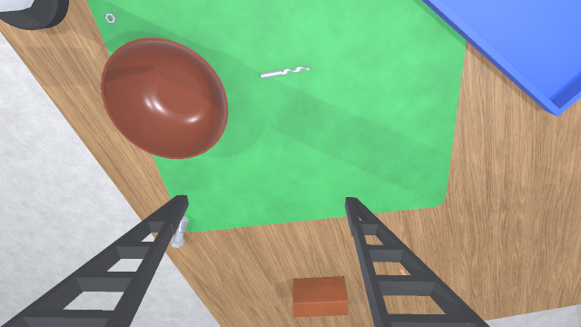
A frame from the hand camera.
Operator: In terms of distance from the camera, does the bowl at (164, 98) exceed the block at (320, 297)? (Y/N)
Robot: N.
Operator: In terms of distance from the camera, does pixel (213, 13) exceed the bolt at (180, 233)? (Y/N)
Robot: N.
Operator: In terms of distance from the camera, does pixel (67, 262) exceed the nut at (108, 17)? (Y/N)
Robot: Y.
